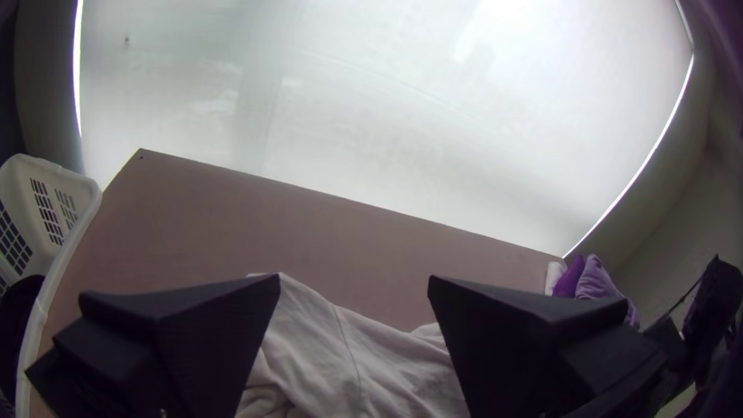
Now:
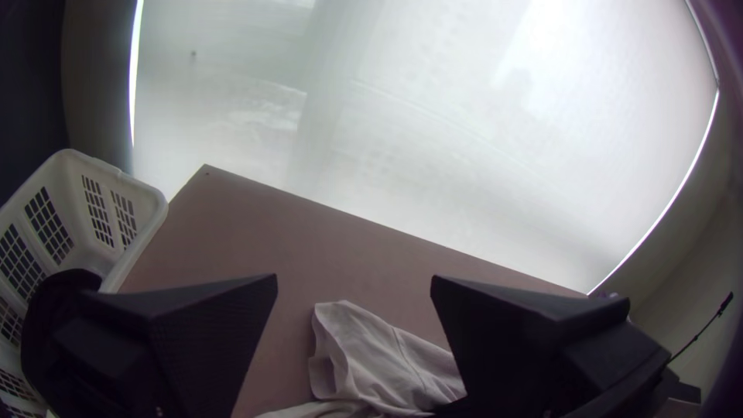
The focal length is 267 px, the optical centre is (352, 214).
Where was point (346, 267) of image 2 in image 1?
[281, 240]
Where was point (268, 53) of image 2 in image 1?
[198, 27]
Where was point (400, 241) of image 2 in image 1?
[345, 208]
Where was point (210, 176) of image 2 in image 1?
[144, 159]
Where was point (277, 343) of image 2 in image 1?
hidden
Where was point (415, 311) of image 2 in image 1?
[363, 284]
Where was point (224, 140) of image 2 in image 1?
[161, 123]
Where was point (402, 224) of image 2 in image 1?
[352, 192]
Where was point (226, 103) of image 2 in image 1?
[160, 84]
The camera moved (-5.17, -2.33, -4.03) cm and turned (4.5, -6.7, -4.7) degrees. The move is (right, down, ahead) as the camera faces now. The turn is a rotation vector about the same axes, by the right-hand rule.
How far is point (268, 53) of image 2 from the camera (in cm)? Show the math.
Same point in image 1: (198, 27)
Lens distortion: too large to triangulate
Depth by eye ≈ 44.6 cm
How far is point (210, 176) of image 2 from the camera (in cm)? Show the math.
Same point in image 1: (144, 159)
Lens distortion: too large to triangulate
Depth by eye ≈ 45.3 cm
